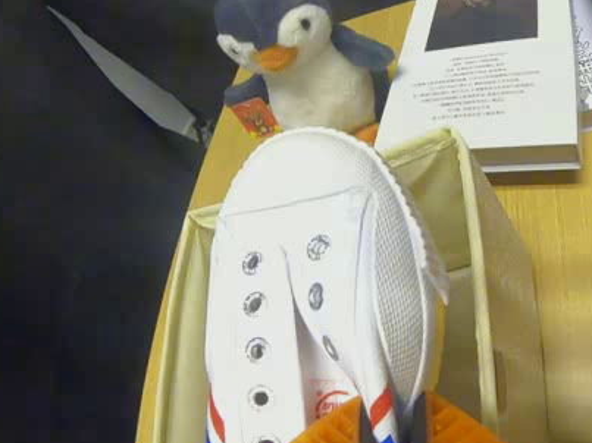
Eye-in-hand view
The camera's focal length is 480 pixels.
Operator: In this picture, how far from the camera is pixel (x=154, y=267)? I need it in metres.
Robot: 1.007
Operator: In this picture, how far from the camera is the penguin at (x=298, y=53)? I need it in metres.
Robot: 0.399
Operator: In this picture, how far from the camera is pixel (x=244, y=282)? I need it in metres.
Robot: 0.175
Operator: In this picture, how far from the camera is pixel (x=369, y=229)? I need it in metres.
Robot: 0.148
Operator: In this picture, how far from the camera is pixel (x=157, y=27)? I need it in metres.
Robot: 0.847
Operator: In this picture, how far from the camera is pixel (x=178, y=295)? I need it in metres.
Robot: 0.309
Operator: what is distance of pixel (x=31, y=282) to the camera
I need it in metres.
Robot: 0.781
